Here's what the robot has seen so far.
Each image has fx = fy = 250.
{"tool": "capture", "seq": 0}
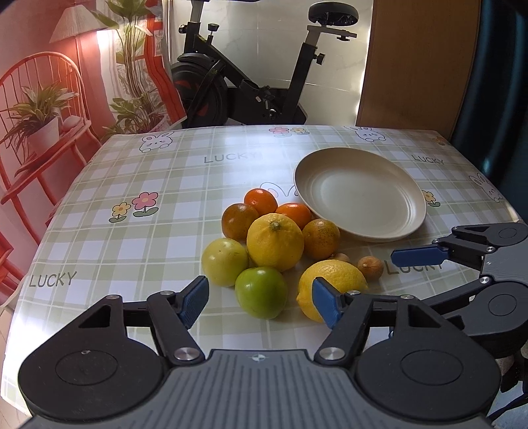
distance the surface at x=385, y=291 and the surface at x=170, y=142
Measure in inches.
17.4 inches
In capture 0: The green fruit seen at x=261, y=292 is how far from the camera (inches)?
7.6 inches
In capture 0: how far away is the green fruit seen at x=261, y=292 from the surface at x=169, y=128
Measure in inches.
44.0 inches
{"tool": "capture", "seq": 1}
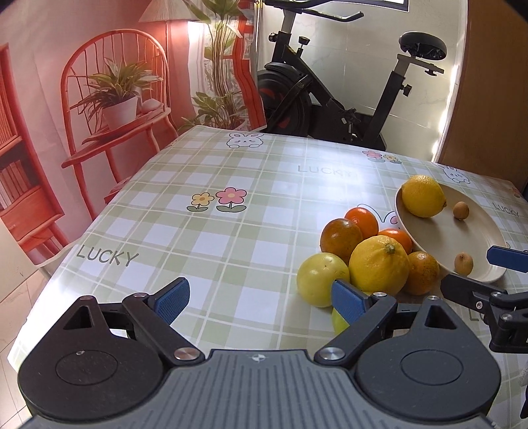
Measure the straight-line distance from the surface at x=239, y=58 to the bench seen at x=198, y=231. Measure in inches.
41.0 inches
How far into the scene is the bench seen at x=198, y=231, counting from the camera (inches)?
10.9 inches
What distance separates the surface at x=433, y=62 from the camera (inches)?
26.7 inches
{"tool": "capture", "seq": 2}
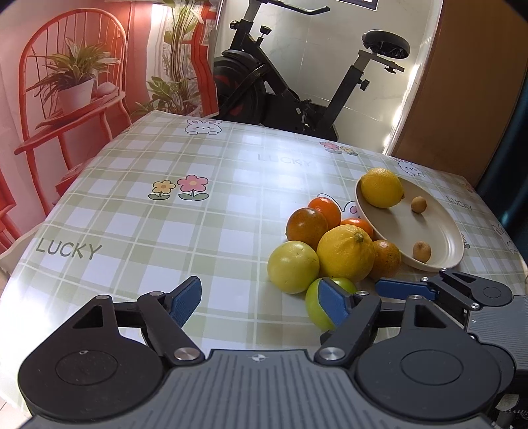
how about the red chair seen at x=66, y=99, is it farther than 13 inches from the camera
yes
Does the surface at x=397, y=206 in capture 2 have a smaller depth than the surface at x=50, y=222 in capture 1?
yes
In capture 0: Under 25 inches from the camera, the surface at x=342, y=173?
yes
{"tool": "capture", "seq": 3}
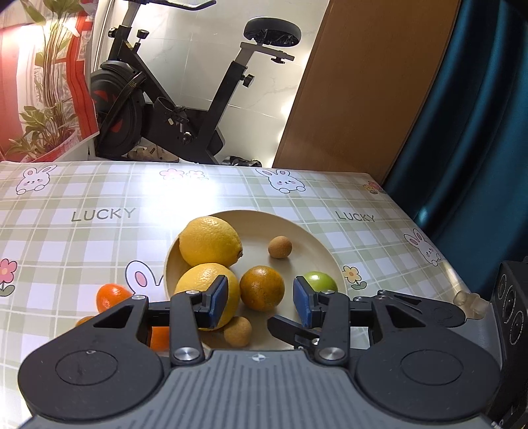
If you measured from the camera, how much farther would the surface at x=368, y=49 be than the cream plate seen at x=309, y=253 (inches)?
4.8 inches
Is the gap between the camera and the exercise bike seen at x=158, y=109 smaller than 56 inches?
yes
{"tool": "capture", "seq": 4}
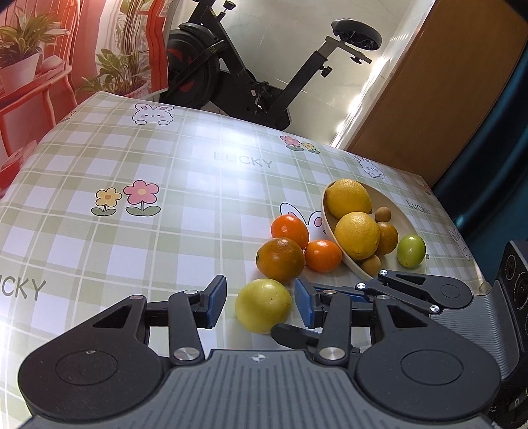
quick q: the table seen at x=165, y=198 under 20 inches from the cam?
yes
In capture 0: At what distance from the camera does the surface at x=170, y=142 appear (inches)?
17.6 inches
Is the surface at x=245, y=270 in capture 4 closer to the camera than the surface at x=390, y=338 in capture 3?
no
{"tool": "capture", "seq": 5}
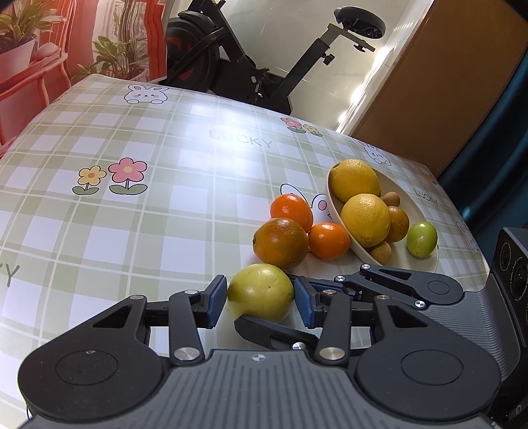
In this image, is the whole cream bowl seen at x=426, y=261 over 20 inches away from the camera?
no
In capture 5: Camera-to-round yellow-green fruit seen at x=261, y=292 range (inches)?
5.4 inches
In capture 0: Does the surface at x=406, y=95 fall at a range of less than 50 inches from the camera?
yes
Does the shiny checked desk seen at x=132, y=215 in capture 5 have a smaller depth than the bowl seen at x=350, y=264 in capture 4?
yes
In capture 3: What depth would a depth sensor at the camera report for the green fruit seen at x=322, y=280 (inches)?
9.0 inches
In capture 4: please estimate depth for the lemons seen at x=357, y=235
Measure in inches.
9.9 inches
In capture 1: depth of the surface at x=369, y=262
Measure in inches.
6.9 inches
